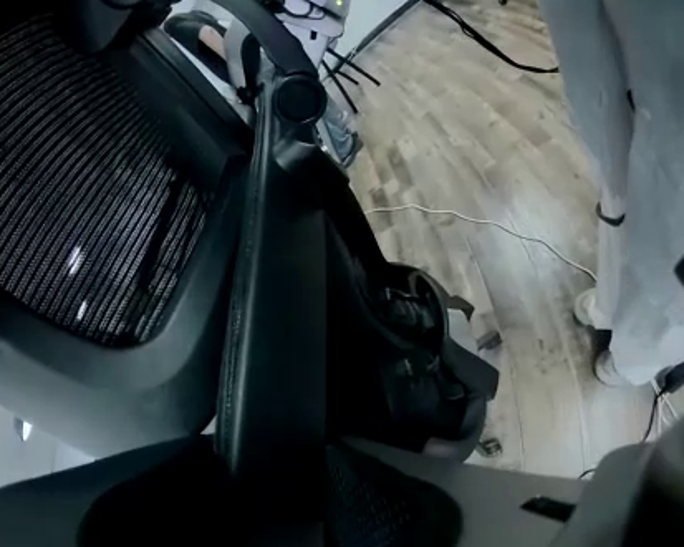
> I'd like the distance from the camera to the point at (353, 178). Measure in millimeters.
Maybe 1827 millimeters.
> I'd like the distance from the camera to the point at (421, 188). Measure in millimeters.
Maybe 1393 millimeters.
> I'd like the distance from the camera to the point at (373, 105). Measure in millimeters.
Maybe 2032 millimeters.
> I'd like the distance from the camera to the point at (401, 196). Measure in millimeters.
Maybe 1462 millimeters.
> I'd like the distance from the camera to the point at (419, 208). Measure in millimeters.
Maybe 1350 millimeters.
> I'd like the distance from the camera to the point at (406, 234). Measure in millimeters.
Maybe 1344 millimeters.
